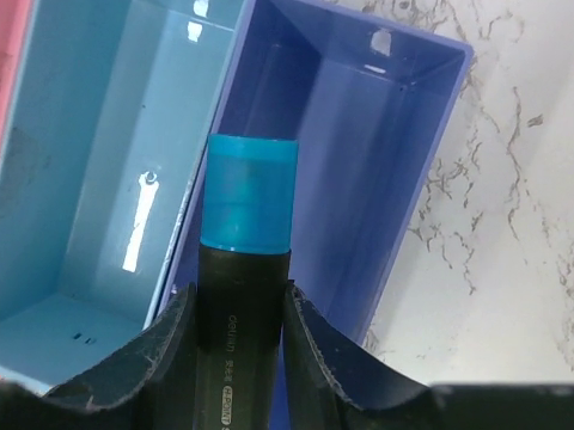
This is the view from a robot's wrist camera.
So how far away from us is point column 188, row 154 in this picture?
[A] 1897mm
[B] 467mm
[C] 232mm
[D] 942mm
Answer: C
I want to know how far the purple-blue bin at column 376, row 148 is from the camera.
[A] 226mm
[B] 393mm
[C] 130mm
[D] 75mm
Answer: A
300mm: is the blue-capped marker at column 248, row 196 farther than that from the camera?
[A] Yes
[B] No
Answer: B
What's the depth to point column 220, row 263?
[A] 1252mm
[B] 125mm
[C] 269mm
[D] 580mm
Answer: B
